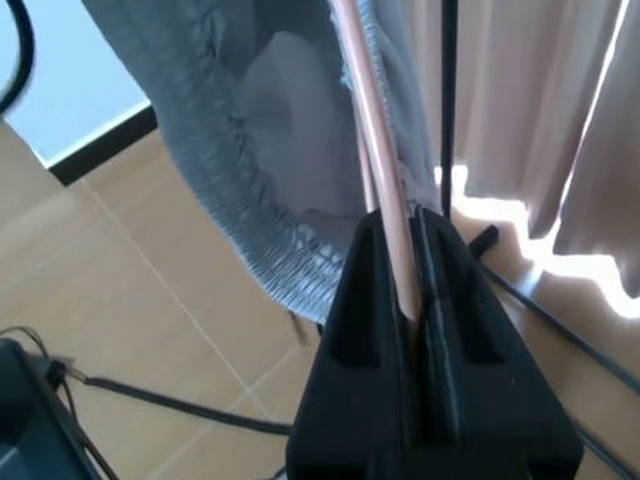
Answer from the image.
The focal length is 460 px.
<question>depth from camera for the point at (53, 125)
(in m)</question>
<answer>1.609</answer>
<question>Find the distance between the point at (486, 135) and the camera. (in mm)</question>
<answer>919</answer>
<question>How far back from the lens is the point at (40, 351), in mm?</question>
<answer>1340</answer>
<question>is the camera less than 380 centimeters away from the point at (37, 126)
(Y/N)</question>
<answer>Y</answer>
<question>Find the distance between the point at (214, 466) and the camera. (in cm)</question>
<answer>104.2</answer>
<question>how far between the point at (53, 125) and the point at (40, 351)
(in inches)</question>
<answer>29.3</answer>
